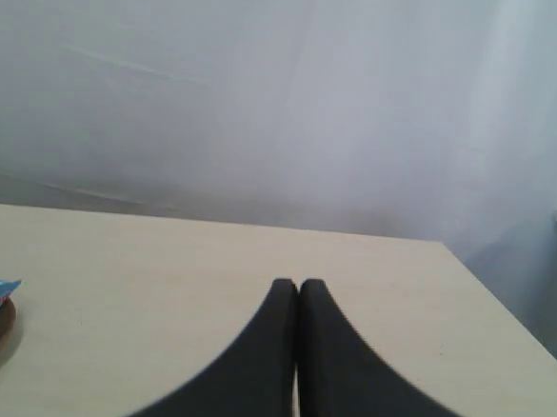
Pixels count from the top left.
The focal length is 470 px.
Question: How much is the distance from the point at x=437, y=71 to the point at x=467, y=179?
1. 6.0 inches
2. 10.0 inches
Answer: 2. 10.0 inches

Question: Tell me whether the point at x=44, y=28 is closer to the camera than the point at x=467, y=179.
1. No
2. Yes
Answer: 2. Yes

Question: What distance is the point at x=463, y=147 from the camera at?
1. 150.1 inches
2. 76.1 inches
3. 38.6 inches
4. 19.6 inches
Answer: 3. 38.6 inches

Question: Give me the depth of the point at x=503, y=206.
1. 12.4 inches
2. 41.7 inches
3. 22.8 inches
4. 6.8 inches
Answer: 2. 41.7 inches

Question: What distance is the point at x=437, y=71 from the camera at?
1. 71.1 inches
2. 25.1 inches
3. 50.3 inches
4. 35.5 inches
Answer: 4. 35.5 inches

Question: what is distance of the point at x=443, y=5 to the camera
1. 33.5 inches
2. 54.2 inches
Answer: 1. 33.5 inches

